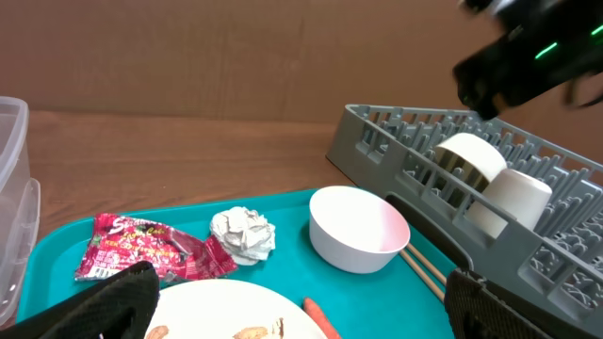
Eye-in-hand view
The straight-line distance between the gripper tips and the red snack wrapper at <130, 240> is 24.3 centimeters.
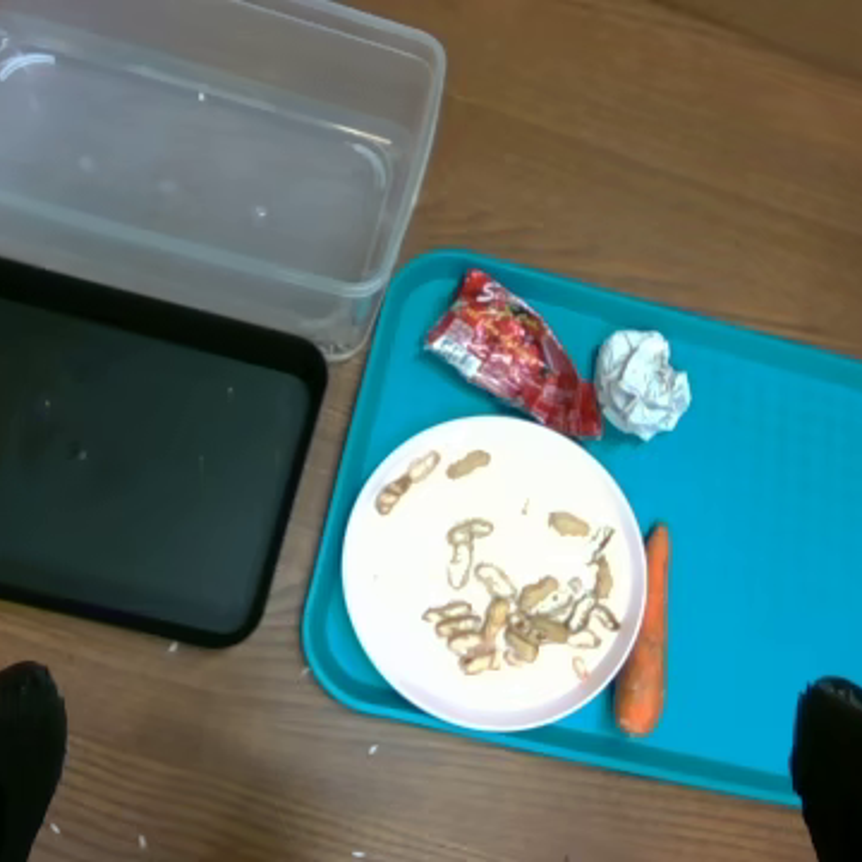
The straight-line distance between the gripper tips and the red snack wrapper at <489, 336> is 42.6 centimeters.
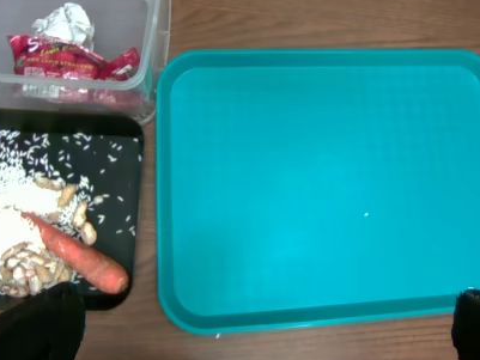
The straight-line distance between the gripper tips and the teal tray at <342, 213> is 34.5 centimeters.
